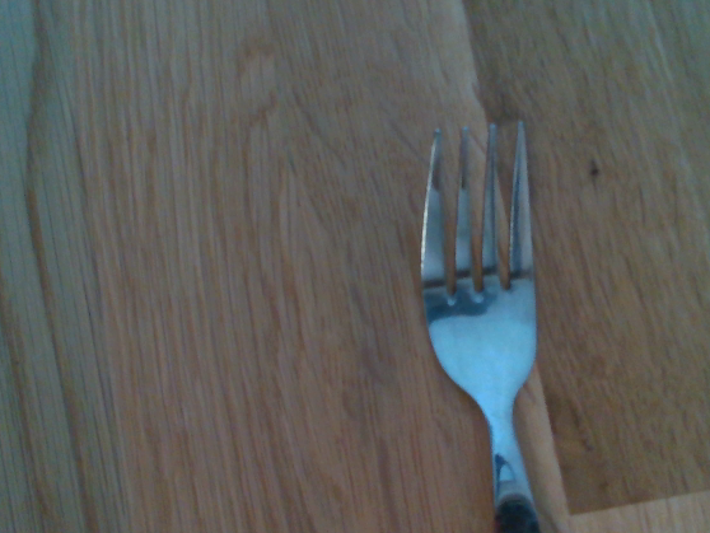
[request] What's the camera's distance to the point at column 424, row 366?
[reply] 18.9 centimeters.
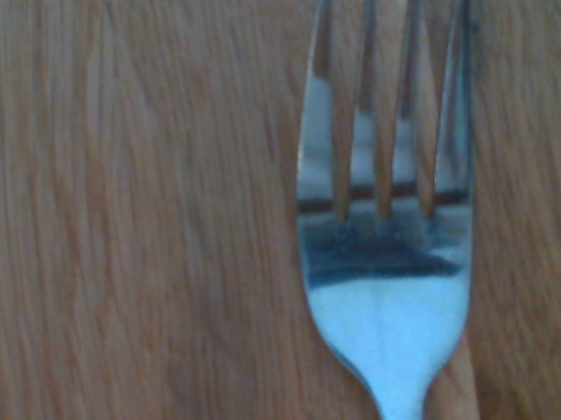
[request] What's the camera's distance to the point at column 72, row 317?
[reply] 15.2 centimeters.
